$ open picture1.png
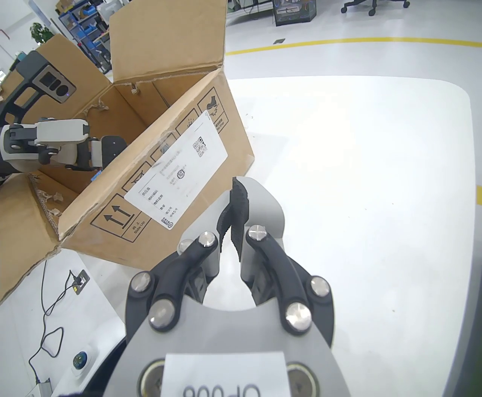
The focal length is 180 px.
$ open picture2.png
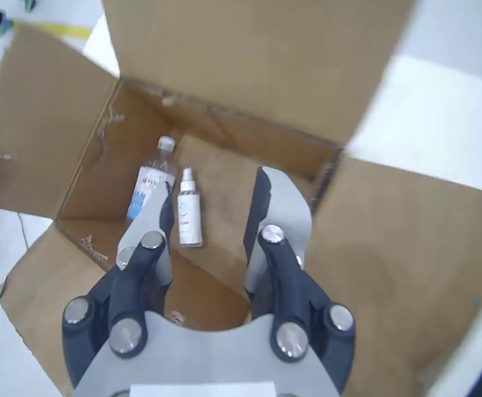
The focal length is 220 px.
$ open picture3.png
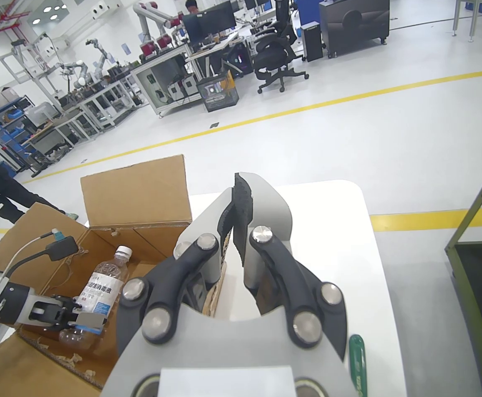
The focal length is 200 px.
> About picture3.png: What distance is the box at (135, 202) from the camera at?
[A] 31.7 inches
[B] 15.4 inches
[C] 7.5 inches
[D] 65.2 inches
[B]
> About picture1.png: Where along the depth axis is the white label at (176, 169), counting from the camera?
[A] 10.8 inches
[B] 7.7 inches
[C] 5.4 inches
[B]
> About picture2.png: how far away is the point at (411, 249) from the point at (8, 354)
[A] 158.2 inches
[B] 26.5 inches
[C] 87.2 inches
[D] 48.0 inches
[C]
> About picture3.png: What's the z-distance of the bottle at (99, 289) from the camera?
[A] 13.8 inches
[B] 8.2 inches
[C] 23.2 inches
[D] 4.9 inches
[A]
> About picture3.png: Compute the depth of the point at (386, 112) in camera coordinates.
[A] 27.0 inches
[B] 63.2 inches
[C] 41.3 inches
[B]
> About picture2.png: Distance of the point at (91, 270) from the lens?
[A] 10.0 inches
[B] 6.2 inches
[A]
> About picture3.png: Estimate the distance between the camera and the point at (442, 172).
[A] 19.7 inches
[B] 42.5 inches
[B]
